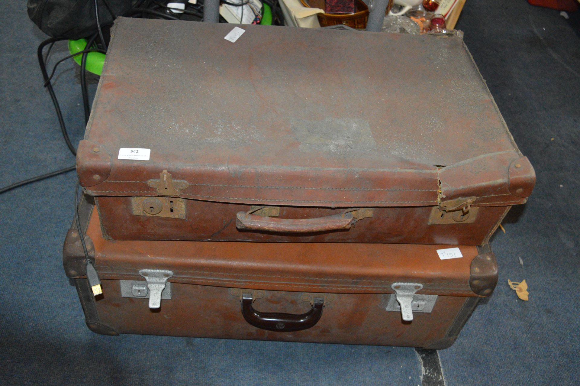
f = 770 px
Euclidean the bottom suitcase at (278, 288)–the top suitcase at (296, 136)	23 cm
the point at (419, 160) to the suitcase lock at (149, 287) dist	43 cm
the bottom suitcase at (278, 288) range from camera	113 cm
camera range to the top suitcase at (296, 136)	106 cm
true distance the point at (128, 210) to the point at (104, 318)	24 cm
